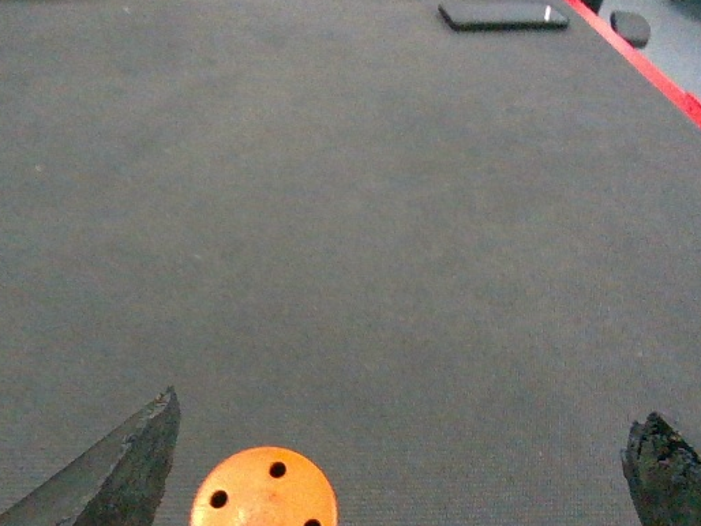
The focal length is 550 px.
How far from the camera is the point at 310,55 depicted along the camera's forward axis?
665 millimetres

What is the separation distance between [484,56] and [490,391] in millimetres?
516

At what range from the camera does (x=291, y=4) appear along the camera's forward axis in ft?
2.66

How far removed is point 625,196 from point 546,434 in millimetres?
265

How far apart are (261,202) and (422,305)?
0.516 ft

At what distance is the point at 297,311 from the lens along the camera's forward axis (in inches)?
13.24

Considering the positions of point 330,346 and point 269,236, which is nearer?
point 330,346

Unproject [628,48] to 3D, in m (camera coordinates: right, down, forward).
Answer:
(0.363, -0.281, 0.737)

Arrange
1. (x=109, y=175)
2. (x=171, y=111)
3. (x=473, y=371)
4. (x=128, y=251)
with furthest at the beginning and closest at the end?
(x=171, y=111) → (x=109, y=175) → (x=128, y=251) → (x=473, y=371)

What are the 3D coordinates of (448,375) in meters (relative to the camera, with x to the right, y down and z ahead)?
(0.054, 0.063, 0.305)

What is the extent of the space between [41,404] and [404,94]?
45.8 centimetres

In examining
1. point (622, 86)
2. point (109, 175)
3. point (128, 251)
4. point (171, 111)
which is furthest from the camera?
point (622, 86)

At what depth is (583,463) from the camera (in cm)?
26.7

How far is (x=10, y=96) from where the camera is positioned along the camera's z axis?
54.4 centimetres

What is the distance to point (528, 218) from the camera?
42.9cm

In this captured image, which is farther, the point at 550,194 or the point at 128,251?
the point at 550,194

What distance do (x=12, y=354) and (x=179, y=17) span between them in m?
0.59

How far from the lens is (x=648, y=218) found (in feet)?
1.44

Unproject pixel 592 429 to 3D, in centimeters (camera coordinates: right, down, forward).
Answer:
(12.6, 8.7, 28.3)

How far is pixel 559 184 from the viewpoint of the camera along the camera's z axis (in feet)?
1.54

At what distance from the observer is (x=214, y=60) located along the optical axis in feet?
2.10

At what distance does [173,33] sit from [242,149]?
31.2cm

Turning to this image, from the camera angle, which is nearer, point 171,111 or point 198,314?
point 198,314
